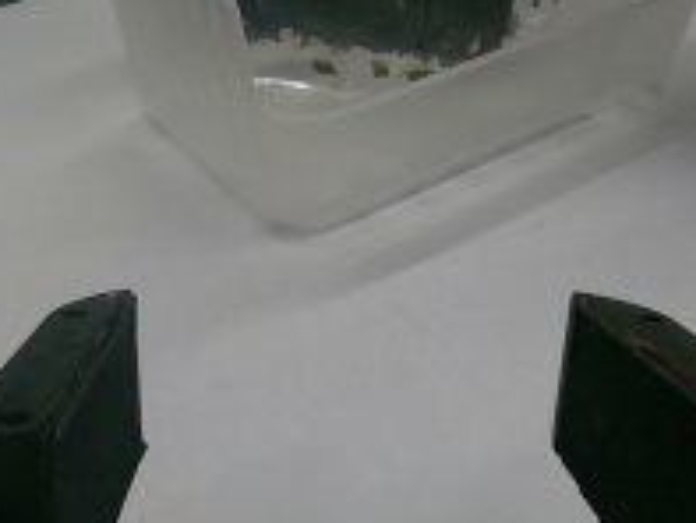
1. Using depth, how far is point (446, 418) from point (238, 199)? Measure in m.
They're about 0.126 m apart.
2. How much distance lies between point (348, 326) and point (61, 160), point to point? Measure in m.
About 0.151 m.
3. Camera-to-point (630, 288) range? Measure in m.
The depth is 0.269 m.
4. How far away does point (549, 485) sit from the point where this was shot? Measure in m.
Roughly 0.206 m from the viewpoint.
5. Point (415, 376) is how far from the camera? Measure in m.
It's about 0.233 m away.
6. How far away does point (238, 199) sit from the point where this was shot? Measure in m.
I'd say 0.299 m.
7. Depth to point (348, 326), please. Measure in m.
Roughly 0.247 m.
